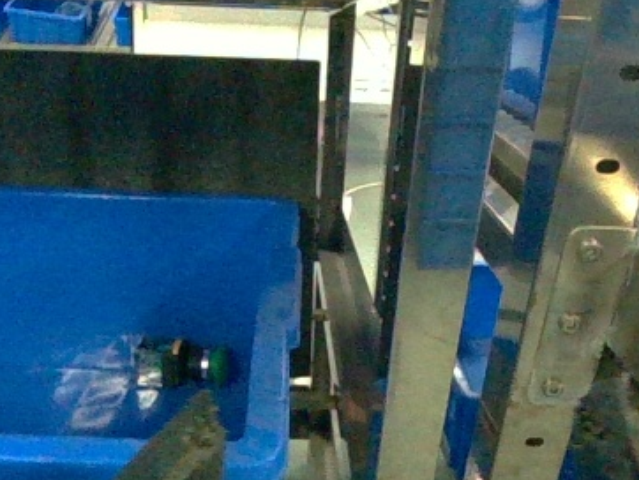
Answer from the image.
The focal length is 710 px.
Of the point at (601, 410) and the point at (583, 320), the camera is farther from the point at (583, 320).
Between the point at (622, 226) and the point at (479, 32), the one more in the foreground is the point at (479, 32).
The distance separating the point at (6, 172) and the point at (479, 32) is roughly 18 inches.
Between the point at (6, 172) and the point at (392, 389), the greater distance from the camera belongs to the point at (6, 172).
The vector from the point at (622, 226) to the point at (601, 410) has a length of 13 inches.
The estimated depth of the point at (286, 300) from the camera is 17 inches.
